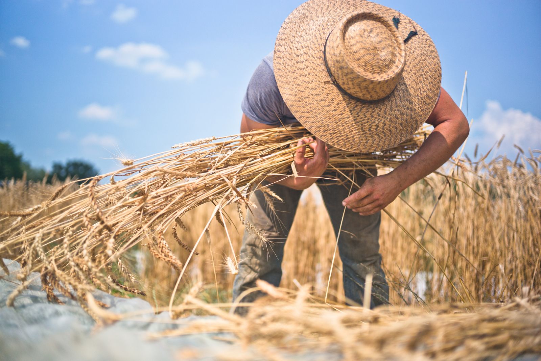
**Tell me the distance between the camera and the hat crown. Use cm.**
88cm

**Ignore everything else; how wide is the hat crown? Use cm.**
17cm

**I'm wondering whether the blue jeans is less wide than 20cm. Reply YES or NO.**
NO

**Not the pixel distance, the real one: how far is the blue jeans at [280, 227] from the hat crown at [366, 56]? Use cm.**
59cm

**Say the depth of the blue jeans. Use cm.**
128cm

